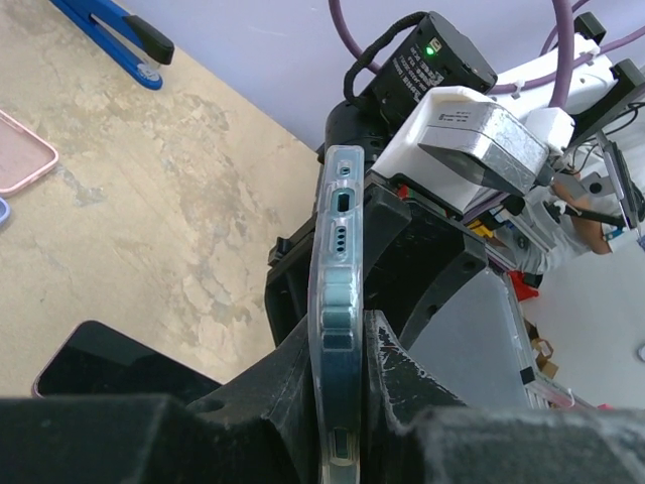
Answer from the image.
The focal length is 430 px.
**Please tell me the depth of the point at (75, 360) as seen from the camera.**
The camera is 34.3 centimetres from the point at (75, 360).

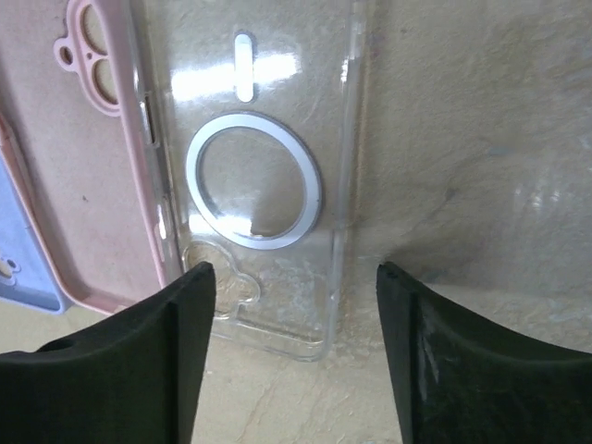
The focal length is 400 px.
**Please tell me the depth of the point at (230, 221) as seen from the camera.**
The camera is 16.5 centimetres from the point at (230, 221).

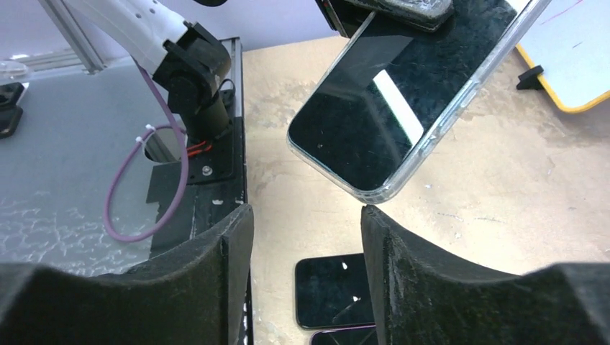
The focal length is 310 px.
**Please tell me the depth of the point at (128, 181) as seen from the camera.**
The camera is 42.8 centimetres from the point at (128, 181).

